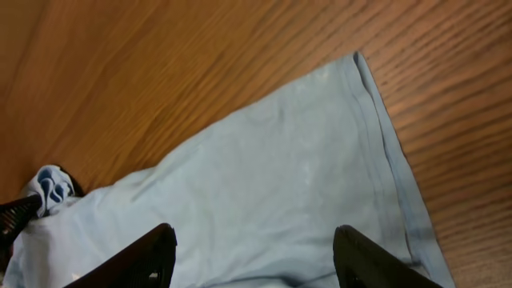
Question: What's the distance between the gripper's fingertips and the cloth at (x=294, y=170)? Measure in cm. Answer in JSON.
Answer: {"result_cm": 12.6}

